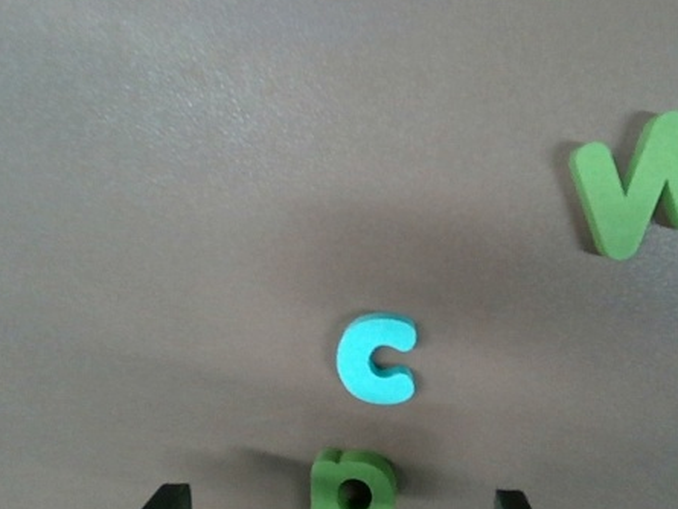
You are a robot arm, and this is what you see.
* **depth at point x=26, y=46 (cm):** 16.7
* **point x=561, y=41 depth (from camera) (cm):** 15.3
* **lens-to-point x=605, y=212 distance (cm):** 14.9
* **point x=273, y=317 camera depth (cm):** 16.9
